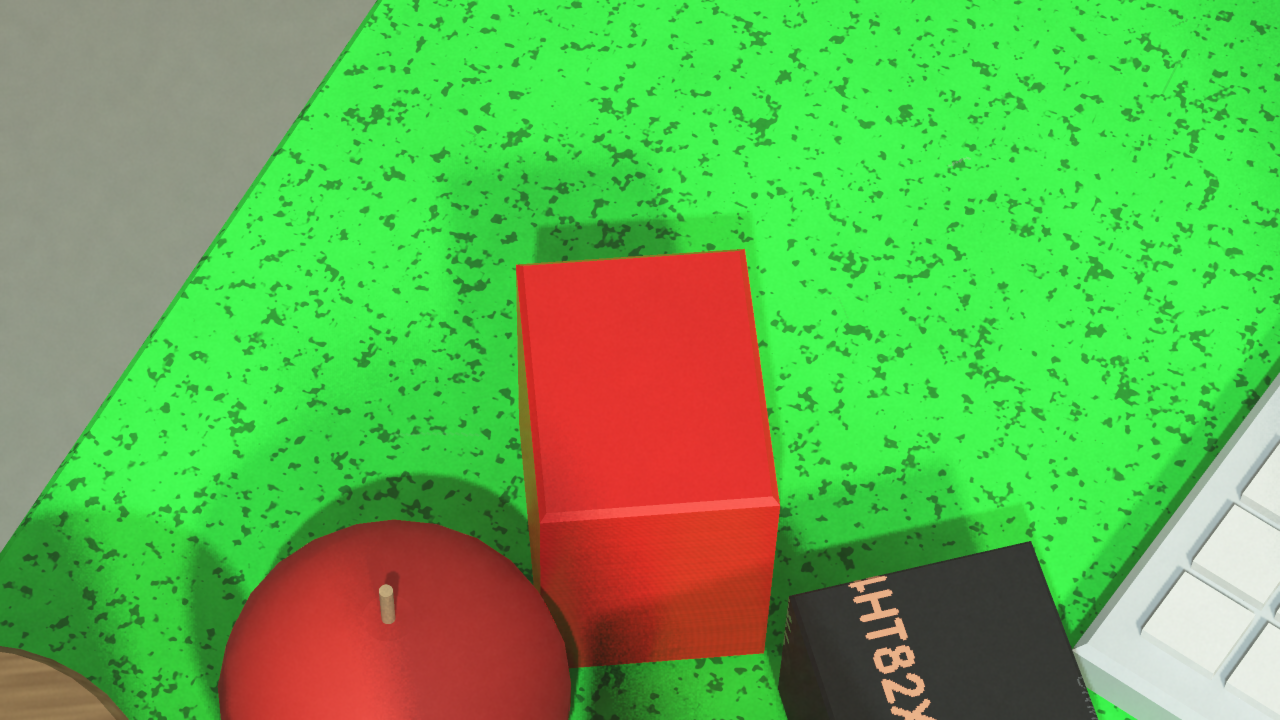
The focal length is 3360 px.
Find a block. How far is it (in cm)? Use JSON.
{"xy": [647, 455], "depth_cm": 62.0}
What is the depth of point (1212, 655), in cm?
64.9
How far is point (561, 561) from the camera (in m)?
0.626
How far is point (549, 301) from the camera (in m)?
0.637
